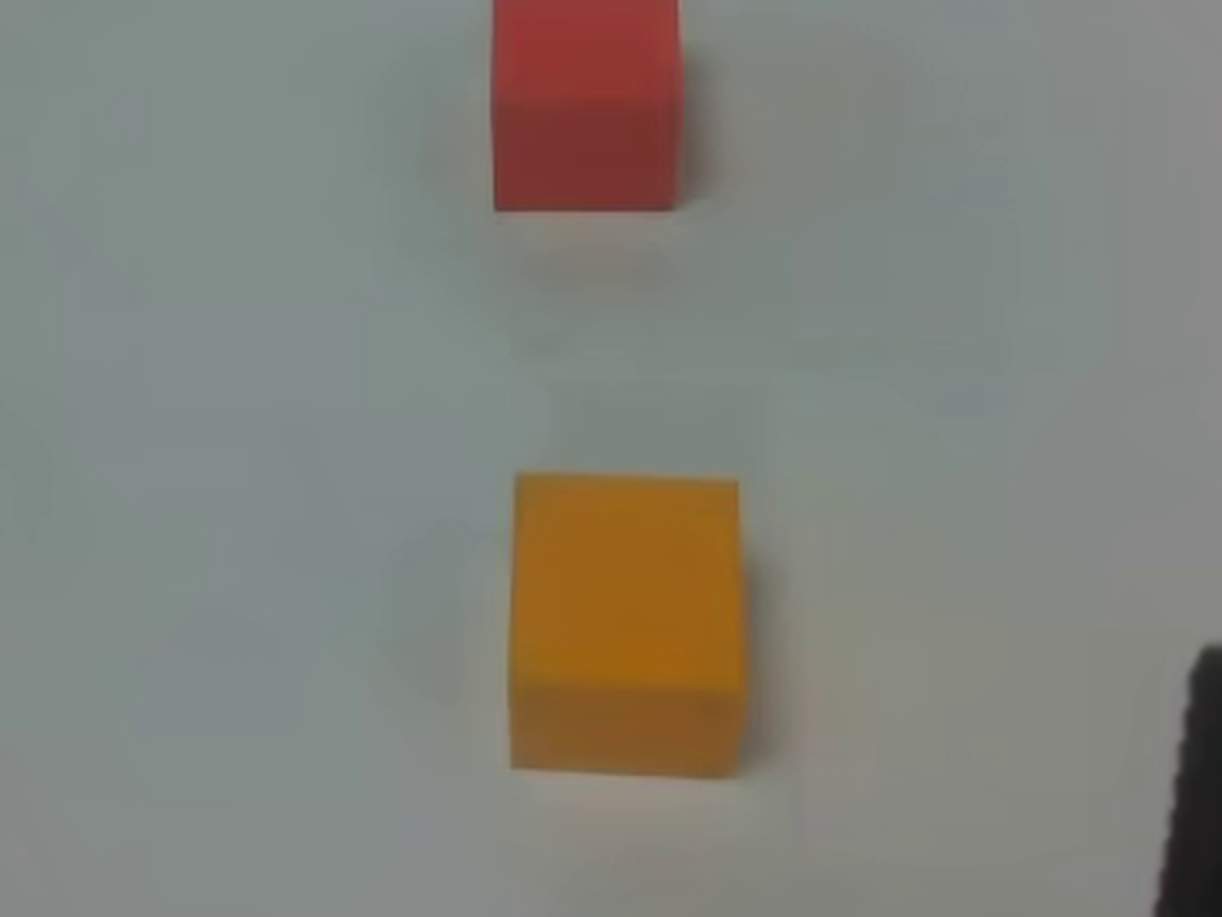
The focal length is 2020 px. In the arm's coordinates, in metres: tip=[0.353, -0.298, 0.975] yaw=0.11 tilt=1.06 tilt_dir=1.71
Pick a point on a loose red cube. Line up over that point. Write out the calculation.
Loose red cube: pixel (585, 78)
Spot straight below the gripper: below the image
Offset right in the image ~ 0.034 m
Offset up in the image ~ 0.239 m
Image right, in the arm's axes = (cos(yaw), sin(yaw)) = (cos(0.11), sin(0.11)) = (0.994, 0.110)
Image up, in the arm's axes = (-sin(yaw), cos(yaw)) = (-0.110, 0.994)
Move = offset right * image right + offset up * image up = 0.034 * (0.994, 0.110) + 0.239 * (-0.110, 0.994) = (0.008, 0.241) m
Target = tip + move = (0.353, -0.298) + (0.008, 0.241) = (0.361, -0.057) m
Length of the move = sqrt(0.008**2 + 0.241**2) = 0.241 m
Lined up before moving (within 0.02 m)? 0.241 >= 0.02, so no
